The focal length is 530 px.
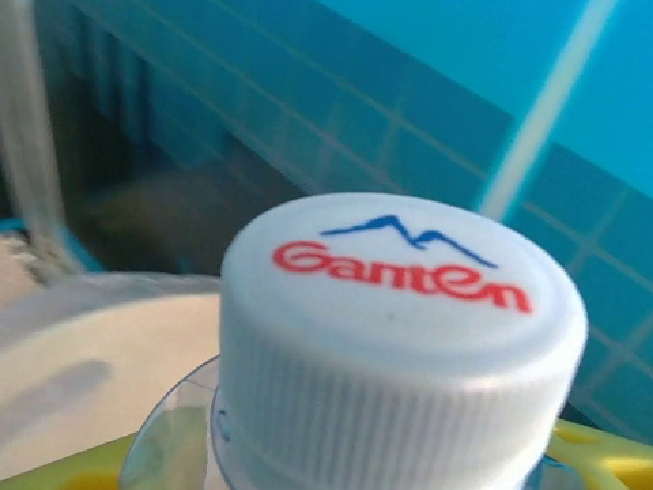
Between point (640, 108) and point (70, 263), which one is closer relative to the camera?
point (640, 108)

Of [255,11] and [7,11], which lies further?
[7,11]

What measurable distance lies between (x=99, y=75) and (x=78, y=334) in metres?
0.308

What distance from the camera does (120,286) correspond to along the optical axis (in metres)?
0.239

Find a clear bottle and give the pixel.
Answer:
(400, 321)

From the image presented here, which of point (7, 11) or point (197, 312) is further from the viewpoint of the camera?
point (7, 11)

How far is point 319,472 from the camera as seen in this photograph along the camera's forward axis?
53 millimetres

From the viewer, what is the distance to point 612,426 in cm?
24.0

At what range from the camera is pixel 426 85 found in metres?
0.241

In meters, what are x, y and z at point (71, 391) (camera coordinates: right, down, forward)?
(-0.111, 0.064, 0.238)

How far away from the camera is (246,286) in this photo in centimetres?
5.7

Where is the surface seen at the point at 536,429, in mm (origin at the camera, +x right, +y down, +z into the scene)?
(22, 19, 53)

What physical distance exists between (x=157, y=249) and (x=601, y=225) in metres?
0.417

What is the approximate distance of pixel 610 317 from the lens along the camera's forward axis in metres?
0.220

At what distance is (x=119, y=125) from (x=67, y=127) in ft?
0.391

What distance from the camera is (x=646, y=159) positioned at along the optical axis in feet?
0.612

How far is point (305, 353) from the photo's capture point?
5.0 centimetres

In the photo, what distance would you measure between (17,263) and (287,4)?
0.493 m
